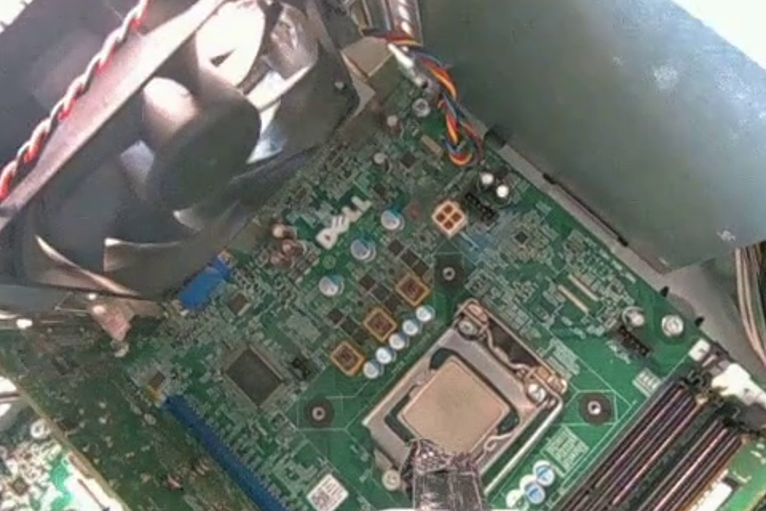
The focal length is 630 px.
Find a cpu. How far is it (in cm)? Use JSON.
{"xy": [458, 400], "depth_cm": 24.3}
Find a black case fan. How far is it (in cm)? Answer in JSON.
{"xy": [192, 112], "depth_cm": 15.4}
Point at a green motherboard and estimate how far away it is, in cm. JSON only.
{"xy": [296, 318], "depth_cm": 26.1}
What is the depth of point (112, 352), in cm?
25.8
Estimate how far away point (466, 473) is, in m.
0.134
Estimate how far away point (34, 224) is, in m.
0.143
